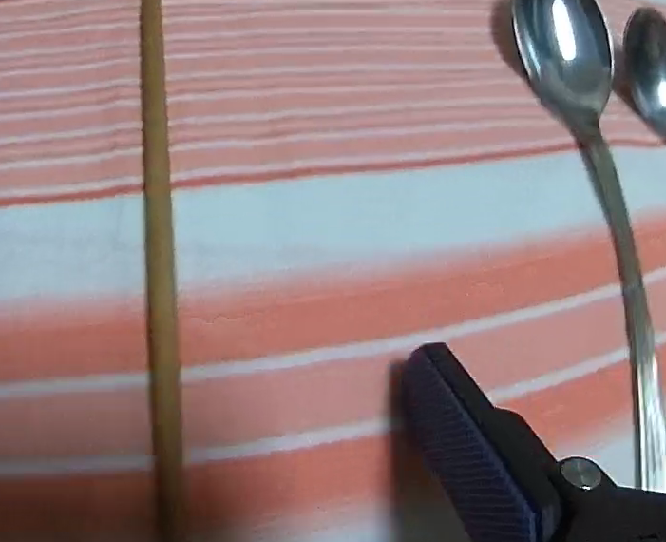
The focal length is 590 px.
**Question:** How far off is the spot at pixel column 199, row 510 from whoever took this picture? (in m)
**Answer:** 0.10 m

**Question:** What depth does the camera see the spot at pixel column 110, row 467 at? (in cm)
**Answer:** 10 cm

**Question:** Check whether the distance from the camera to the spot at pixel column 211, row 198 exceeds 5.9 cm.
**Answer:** yes

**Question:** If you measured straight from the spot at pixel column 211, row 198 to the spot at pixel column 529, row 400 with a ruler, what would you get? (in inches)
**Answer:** 3 in

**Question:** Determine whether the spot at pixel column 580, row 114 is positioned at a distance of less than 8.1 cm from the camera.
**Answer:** no

